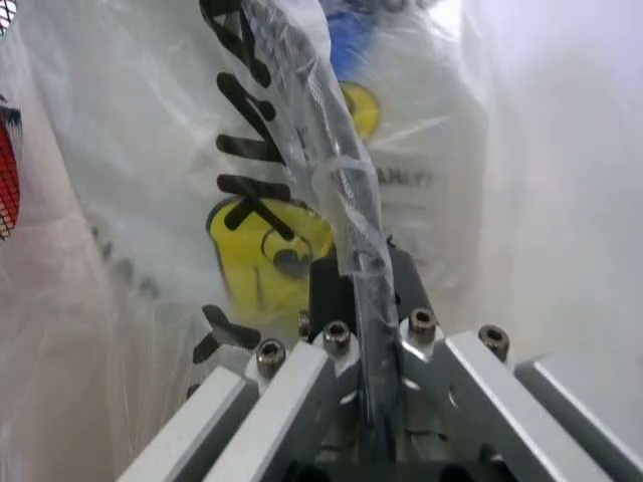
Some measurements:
Q1. How far away does the point at <429, 149> sit from the point where this was shot? (in mm)
A1. 324 millimetres

Q2. Is the point at <404, 93> less than 200 millimetres out from the lens? True or false?
A2. False

Q3. Distance of the point at <593, 46> from the lens? (in mm)
A3. 259 millimetres

Q4. What depth would a depth sensor at the camera report for the point at <472, 173>? (in mm)
A4. 316 millimetres

Q5. is the camera less than 100 millimetres away from the point at <550, 243>
True or false?
A5. False

